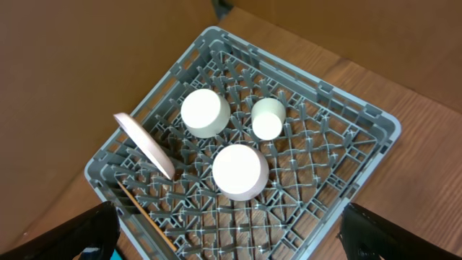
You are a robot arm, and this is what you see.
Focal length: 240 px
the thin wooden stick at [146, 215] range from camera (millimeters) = 558
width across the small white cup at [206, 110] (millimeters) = 114
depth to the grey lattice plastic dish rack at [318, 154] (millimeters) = 504
